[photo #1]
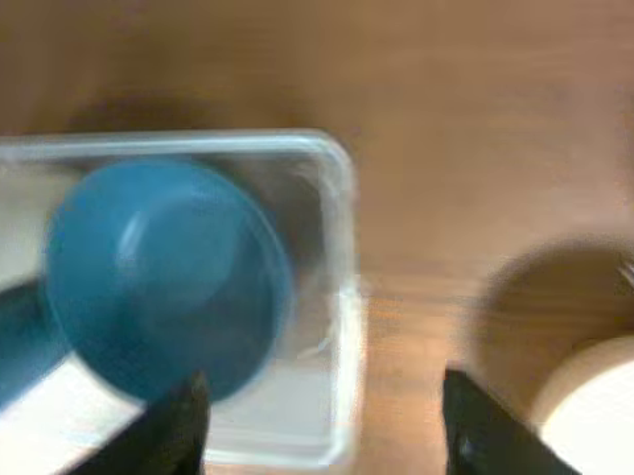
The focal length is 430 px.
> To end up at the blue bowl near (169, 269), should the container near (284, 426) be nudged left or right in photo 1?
Left
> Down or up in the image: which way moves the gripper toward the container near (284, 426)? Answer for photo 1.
Down
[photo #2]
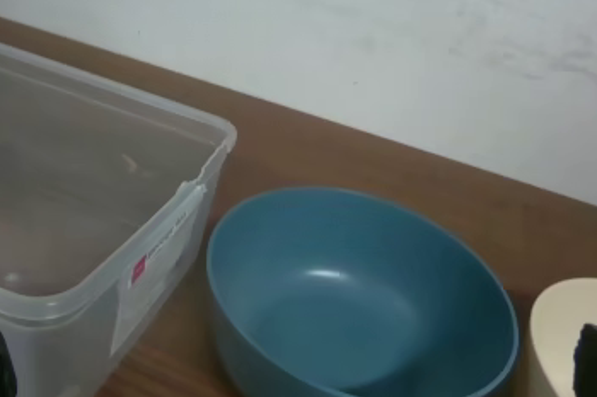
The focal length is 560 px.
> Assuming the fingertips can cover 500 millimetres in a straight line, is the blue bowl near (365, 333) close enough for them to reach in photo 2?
Yes
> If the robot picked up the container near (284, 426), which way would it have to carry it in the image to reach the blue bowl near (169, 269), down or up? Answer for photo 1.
Up
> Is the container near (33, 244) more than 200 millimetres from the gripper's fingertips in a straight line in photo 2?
Yes
